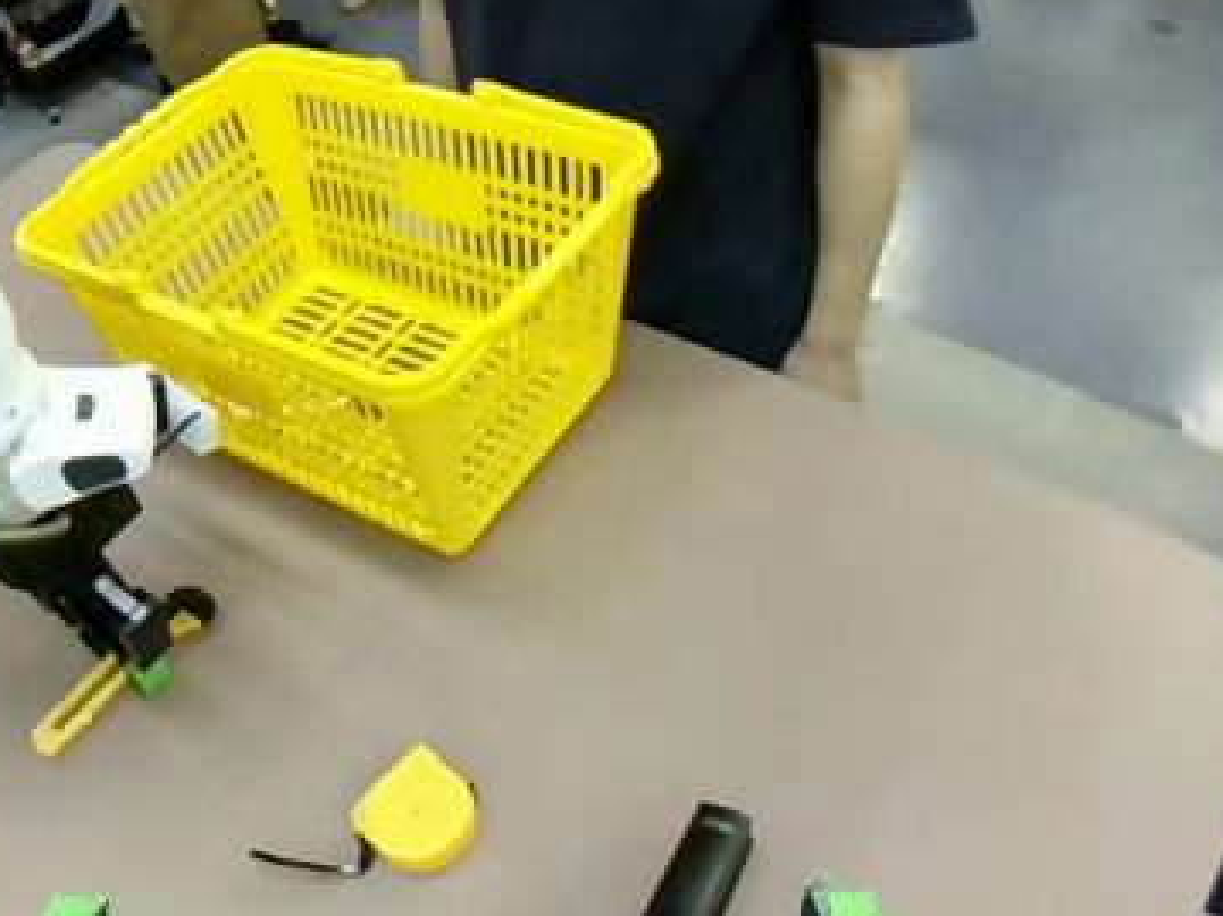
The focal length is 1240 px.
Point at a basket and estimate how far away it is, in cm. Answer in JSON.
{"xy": [366, 257], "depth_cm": 92.4}
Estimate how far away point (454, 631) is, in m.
0.737
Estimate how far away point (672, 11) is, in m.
0.808
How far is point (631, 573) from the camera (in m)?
0.742
